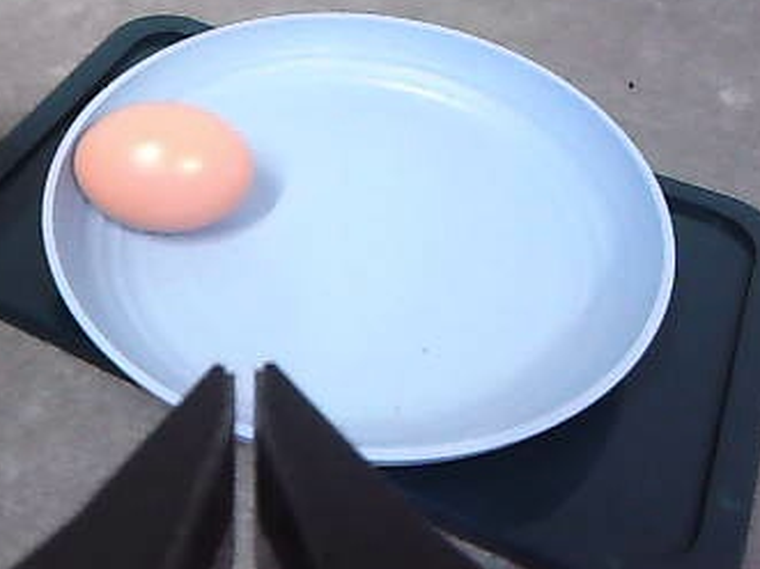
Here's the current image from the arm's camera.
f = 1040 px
### Distance from camera: which is greater, the blue plate or the flat black tray?
the blue plate

### Can you tell how far the pinkish-tan egg is from the camera?
32.9 centimetres

### Is the pinkish-tan egg small enough across to fit a 13 centimetres opening? Yes or no?
yes

